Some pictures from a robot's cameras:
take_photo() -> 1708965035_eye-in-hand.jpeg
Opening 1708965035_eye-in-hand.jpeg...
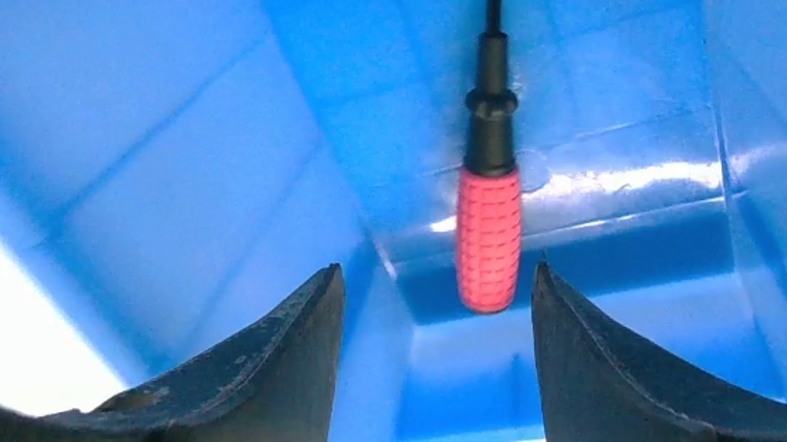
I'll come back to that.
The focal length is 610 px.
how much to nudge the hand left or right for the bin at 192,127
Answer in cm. Roughly 6.0 cm left.
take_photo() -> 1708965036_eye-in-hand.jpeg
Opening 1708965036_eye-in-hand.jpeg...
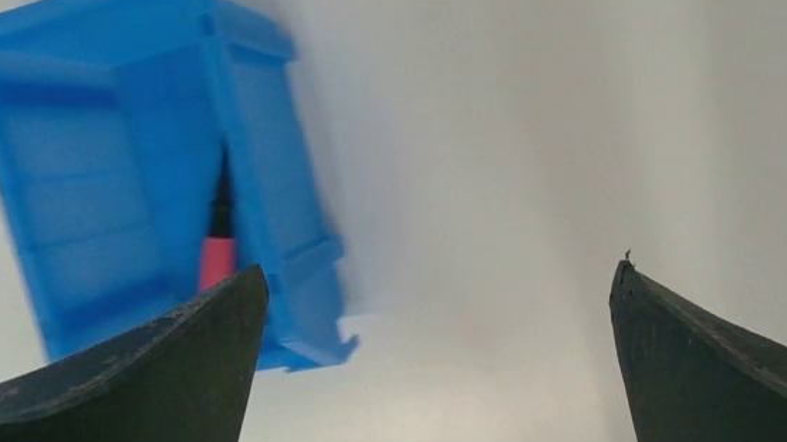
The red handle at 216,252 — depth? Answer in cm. That's 41.8 cm.
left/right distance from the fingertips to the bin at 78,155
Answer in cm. 22.9 cm left or so.
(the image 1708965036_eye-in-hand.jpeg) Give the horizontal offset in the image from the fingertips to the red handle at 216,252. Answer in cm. For the red handle at 216,252: 15.4 cm left.
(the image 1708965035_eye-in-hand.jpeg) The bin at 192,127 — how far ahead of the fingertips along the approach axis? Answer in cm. Roughly 3.0 cm.
